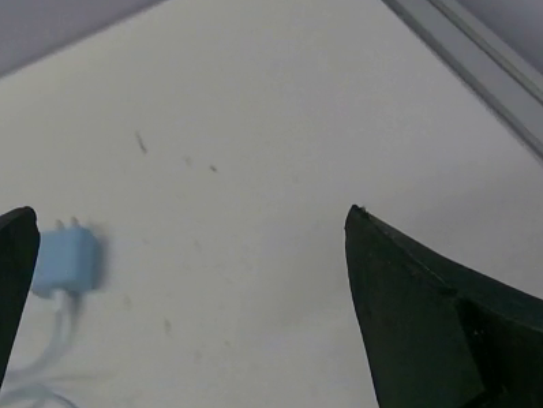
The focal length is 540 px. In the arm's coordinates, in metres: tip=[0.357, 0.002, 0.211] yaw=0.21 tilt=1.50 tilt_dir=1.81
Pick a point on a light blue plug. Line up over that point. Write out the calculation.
Light blue plug: pixel (67, 261)
Where the gripper would land: (304, 387)
Error right in the picture ≈ -0.153 m
Error up in the picture ≈ 0.086 m
Picture right, in the arm's axes = (cos(yaw), sin(yaw)) = (cos(0.21), sin(0.21)) = (0.978, 0.208)
Picture up, in the arm's axes = (-sin(yaw), cos(yaw)) = (-0.208, 0.978)
Move = error right · picture right + error up · picture up = -0.153 · (0.978, 0.208) + 0.086 · (-0.208, 0.978) = (-0.168, 0.052) m
Target = tip + move = (0.357, 0.002) + (-0.168, 0.052) = (0.189, 0.054) m
Distance to move = √((-0.168)² + 0.052²) = 0.176 m
Lined up already (within 0.02 m)? 0.176 ≥ 0.02, so no
